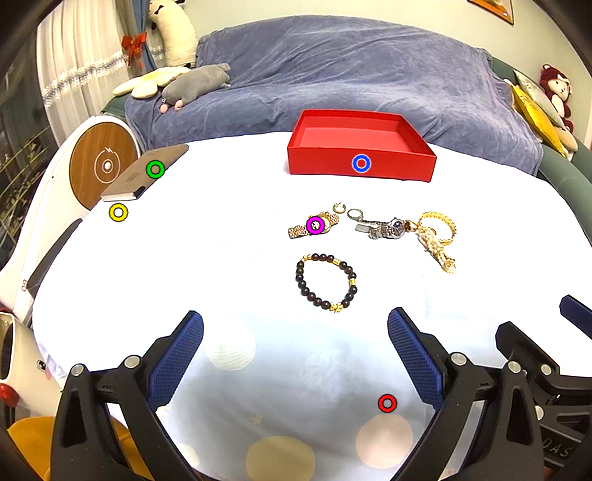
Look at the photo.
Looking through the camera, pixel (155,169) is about 40.7 centimeters away.
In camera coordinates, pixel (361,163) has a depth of 32.6 centimeters.
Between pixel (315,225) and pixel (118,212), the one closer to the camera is pixel (315,225).
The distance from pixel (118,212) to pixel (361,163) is 45.1 centimeters.
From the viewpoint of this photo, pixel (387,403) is 13.9 centimeters away.
